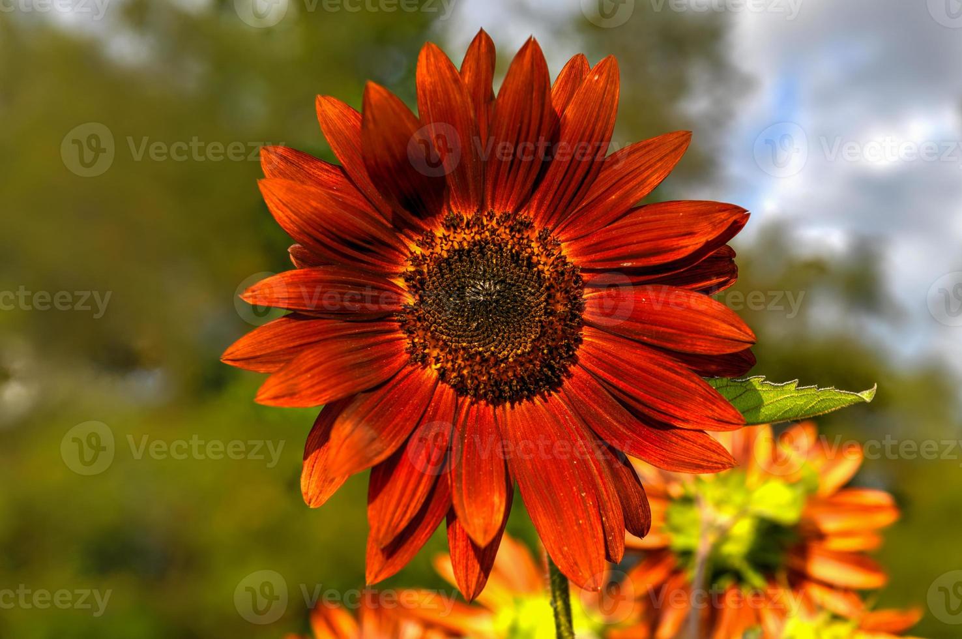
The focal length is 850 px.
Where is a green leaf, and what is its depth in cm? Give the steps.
Position in the image: (784, 400)
Edges: (705, 380), (869, 401)
Size in the image = √((869 - 705)² + (401 - 380)²) = 165 px
Physical size ≈ 4.0 cm
Distance = focal length × physical size / size in the image = 850 × 4.0 / 165 = 20.6 cm
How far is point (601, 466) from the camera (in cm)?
22.6
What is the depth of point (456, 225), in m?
0.264
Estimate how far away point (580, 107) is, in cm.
22.3
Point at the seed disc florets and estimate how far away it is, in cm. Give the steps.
Position in the image: (493, 307)
Edges: (444, 220), (541, 392)
Size in the image = √((541 - 444)² + (392 - 220)²) = 197 px
Physical size ≈ 6.1 cm
Distance = focal length × physical size / size in the image = 850 × 6.1 / 197 = 26.3 cm
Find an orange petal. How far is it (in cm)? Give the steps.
Position in the image: (556, 488)
Edges: (525, 401), (592, 588)
Size in the image = √((592 - 525)² + (588 - 401)²) = 199 px
Physical size ≈ 5.1 cm
Distance = focal length × physical size / size in the image = 850 × 5.1 / 199 = 21.8 cm
